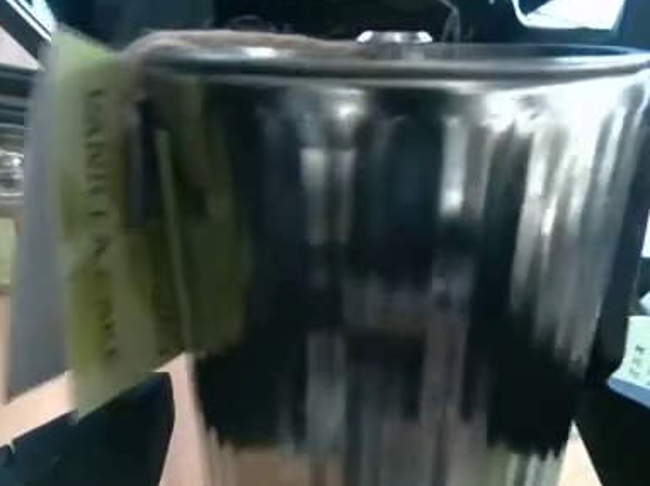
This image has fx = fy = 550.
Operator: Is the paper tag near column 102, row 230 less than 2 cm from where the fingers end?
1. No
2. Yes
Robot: 1
